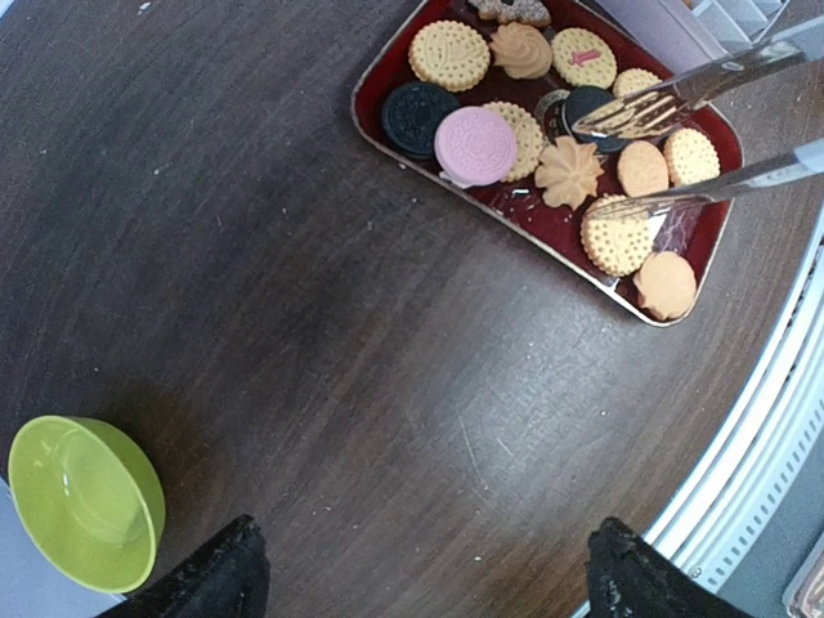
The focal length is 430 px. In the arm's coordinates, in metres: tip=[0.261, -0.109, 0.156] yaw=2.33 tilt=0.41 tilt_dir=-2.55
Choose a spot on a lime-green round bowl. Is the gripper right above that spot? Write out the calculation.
Lime-green round bowl: pixel (86, 492)
Going straight down, the gripper lands at: (408, 411)
Error right in the picture: about -0.216 m
Error up in the picture: about -0.060 m
Picture right, in the arm's axes = (cos(yaw), sin(yaw)) = (cos(2.33), sin(2.33)) = (-0.688, 0.725)
Picture up, in the arm's axes = (-sin(yaw), cos(yaw)) = (-0.725, -0.688)
Move = error right * picture right + error up * picture up = -0.216 * (-0.688, 0.725) + (-0.060) * (-0.725, -0.688) = (0.192, -0.115) m
New position = tip + move = (0.261, -0.109) + (0.192, -0.115) = (0.453, -0.224) m
Length of the move = sqrt(0.192^2 + (-0.115)^2) = 0.224 m
Lined up (within 0.02 m)? 0.224 >= 0.02, so no
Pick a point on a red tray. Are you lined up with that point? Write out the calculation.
Red tray: pixel (693, 232)
Going straight down, the gripper lands at: (408, 411)
Error right in the picture: about 0.192 m
Error up in the picture: about 0.112 m
Picture right, in the arm's axes = (cos(yaw), sin(yaw)) = (cos(2.33), sin(2.33)) = (-0.688, 0.725)
Picture up, in the arm's axes = (-sin(yaw), cos(yaw)) = (-0.725, -0.688)
Move = error right * picture right + error up * picture up = 0.192 * (-0.688, 0.725) + 0.112 * (-0.725, -0.688) = (-0.213, 0.062) m
New position = tip + move = (0.261, -0.109) + (-0.213, 0.062) = (0.048, -0.047) m
Length of the move = sqrt((-0.213)^2 + 0.062^2) = 0.222 m
Lined up (within 0.02 m)? 0.222 >= 0.02, so no
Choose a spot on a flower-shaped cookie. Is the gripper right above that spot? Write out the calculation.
Flower-shaped cookie: pixel (568, 173)
Going straight down, the gripper lands at: (408, 411)
Error right in the picture: about 0.090 m
Error up in the picture: about 0.135 m
Picture right, in the arm's axes = (cos(yaw), sin(yaw)) = (cos(2.33), sin(2.33)) = (-0.688, 0.725)
Picture up, in the arm's axes = (-sin(yaw), cos(yaw)) = (-0.725, -0.688)
Move = error right * picture right + error up * picture up = 0.090 * (-0.688, 0.725) + 0.135 * (-0.725, -0.688) = (-0.160, -0.028) m
New position = tip + move = (0.261, -0.109) + (-0.160, -0.028) = (0.101, -0.137) m
Length of the move = sqrt((-0.160)^2 + (-0.028)^2) = 0.162 m
Lined up (within 0.02 m)? 0.162 >= 0.02, so no
